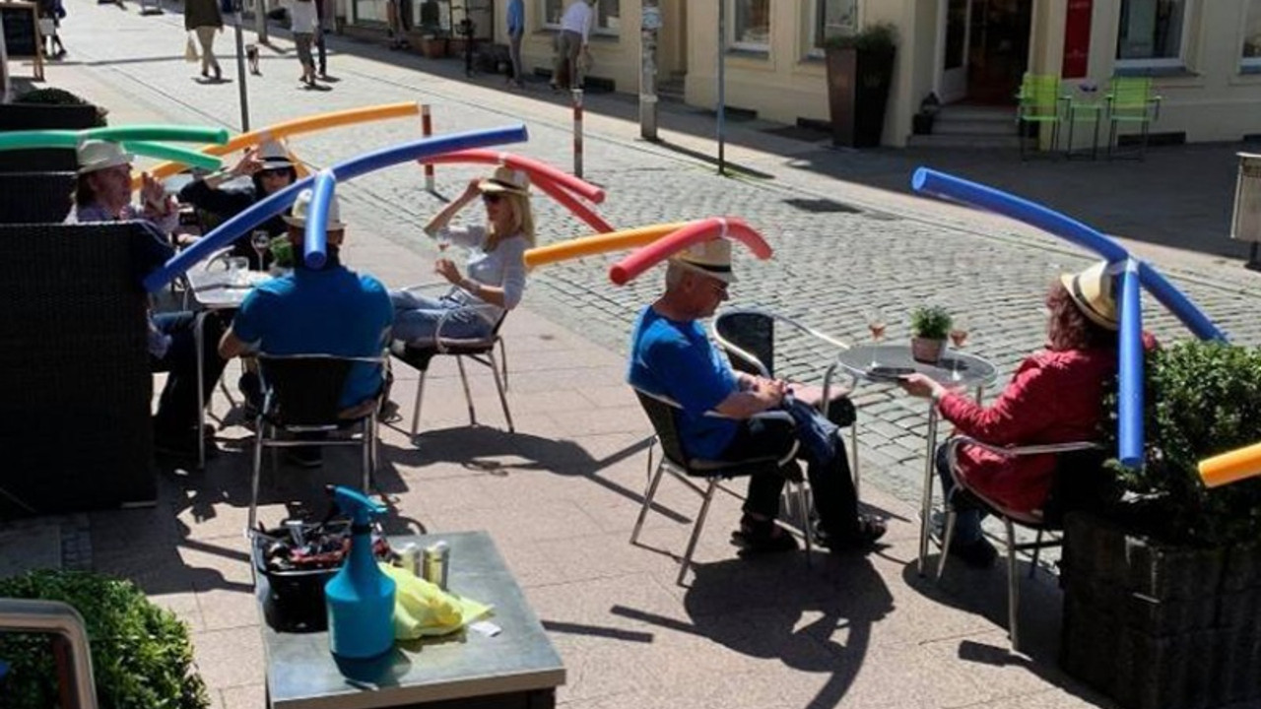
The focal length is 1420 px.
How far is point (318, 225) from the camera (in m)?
5.207
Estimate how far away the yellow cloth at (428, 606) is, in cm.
357.4
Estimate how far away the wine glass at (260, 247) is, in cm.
796.1
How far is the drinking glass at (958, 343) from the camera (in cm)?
593.8
